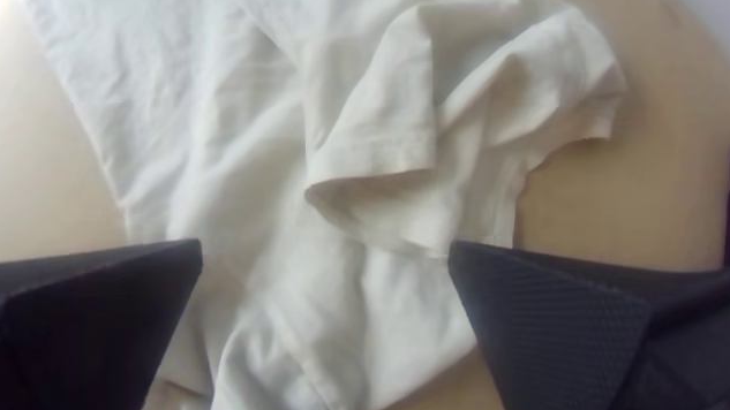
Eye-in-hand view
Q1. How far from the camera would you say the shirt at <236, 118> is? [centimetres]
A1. It's 23.5cm away.

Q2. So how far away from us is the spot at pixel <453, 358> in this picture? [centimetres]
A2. I'd estimate 20.8cm.

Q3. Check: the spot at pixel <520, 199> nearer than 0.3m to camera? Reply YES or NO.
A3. YES.

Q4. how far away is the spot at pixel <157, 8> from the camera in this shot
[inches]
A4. 9.6in, roughly.

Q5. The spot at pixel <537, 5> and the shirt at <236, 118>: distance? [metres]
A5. approx 0.226m

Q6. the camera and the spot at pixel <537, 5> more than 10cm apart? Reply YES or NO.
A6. YES.

